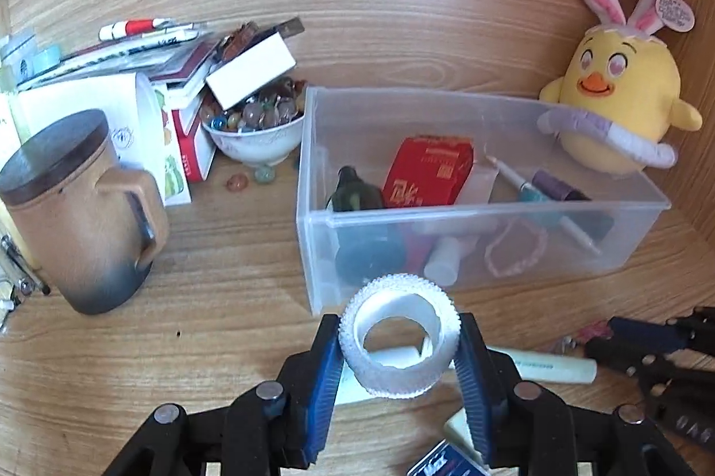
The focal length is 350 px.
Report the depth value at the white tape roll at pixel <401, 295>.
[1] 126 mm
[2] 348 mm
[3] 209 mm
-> [1]
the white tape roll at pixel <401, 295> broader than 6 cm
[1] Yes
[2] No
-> [2]
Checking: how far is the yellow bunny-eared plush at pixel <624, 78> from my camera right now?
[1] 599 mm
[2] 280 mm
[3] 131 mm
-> [2]
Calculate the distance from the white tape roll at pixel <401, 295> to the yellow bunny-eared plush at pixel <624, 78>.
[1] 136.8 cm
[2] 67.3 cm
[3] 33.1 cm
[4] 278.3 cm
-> [3]
